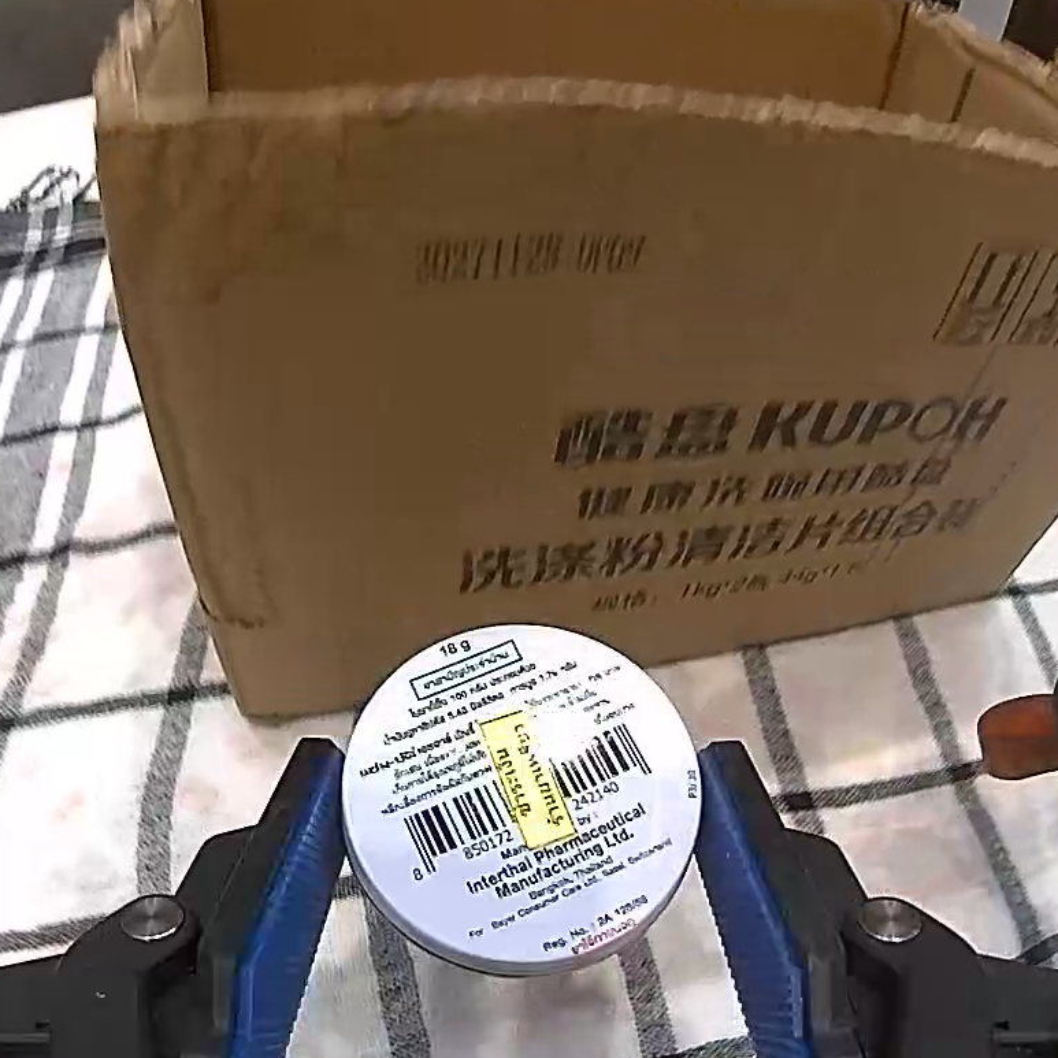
Is the width of the round white tin at <524, 795> shorter than 100 mm?
=> yep
vertically in the picture, does the round white tin at <524, 795> go down or up to reach the cardboard box at <638, 356>?
=> up
